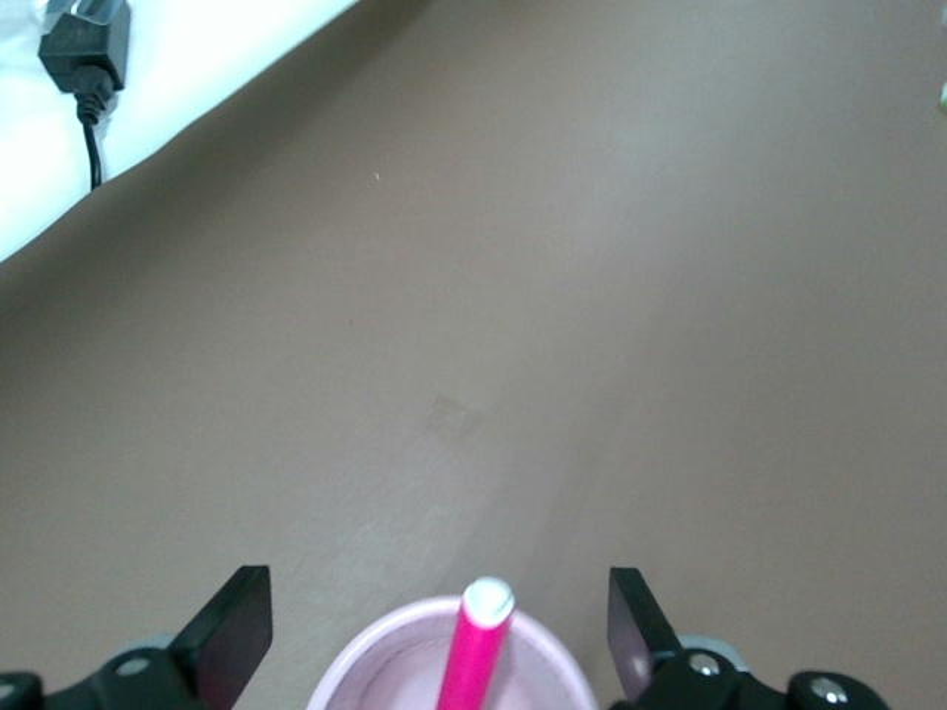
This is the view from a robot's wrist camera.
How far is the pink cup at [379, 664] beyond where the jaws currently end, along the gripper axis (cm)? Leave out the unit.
3.2
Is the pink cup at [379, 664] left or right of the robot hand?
left
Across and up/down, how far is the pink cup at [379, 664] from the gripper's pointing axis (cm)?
left 2.4; down 4.7
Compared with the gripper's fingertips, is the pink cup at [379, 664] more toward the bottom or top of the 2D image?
bottom
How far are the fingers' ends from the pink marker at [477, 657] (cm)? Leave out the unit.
2.8
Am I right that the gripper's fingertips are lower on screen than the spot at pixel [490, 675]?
no
